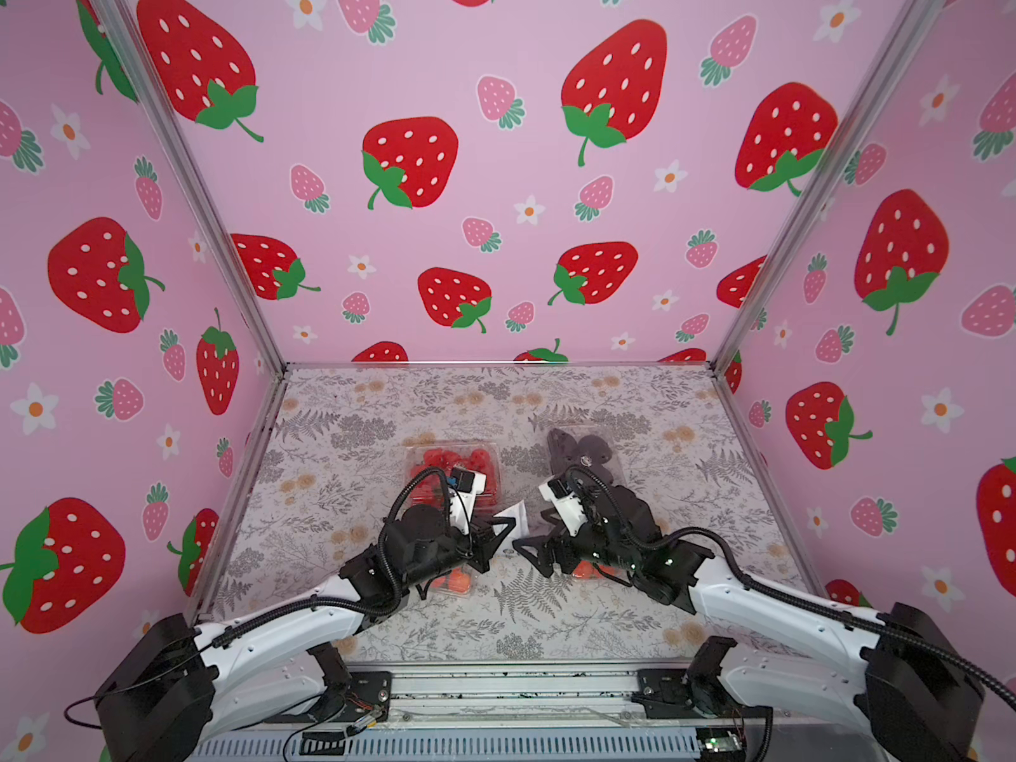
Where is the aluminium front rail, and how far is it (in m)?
(443, 711), 0.746 m
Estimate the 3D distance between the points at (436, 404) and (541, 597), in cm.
51.6
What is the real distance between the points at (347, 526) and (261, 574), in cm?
17.8
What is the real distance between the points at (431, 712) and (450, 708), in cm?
3.1
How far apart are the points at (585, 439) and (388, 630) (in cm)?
55.9
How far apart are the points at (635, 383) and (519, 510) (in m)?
0.610
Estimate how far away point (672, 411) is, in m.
1.151
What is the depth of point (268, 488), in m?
1.007
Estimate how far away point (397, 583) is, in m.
0.598
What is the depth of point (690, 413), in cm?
114.2
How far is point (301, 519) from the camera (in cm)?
95.9
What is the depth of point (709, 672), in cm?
64.7
